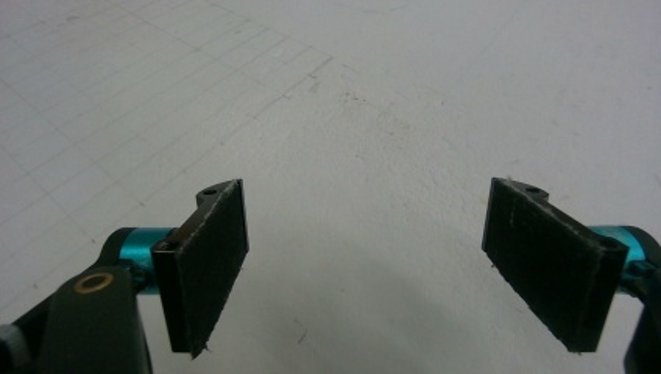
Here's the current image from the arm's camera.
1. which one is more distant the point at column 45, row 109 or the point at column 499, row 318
point at column 45, row 109
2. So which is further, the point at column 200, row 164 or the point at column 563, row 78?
point at column 563, row 78
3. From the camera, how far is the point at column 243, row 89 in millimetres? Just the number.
201
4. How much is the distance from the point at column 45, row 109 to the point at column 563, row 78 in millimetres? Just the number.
307
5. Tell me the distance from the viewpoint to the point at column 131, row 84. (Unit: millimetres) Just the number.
204
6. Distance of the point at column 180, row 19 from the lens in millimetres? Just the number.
249
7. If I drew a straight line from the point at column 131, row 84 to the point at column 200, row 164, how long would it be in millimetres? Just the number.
84
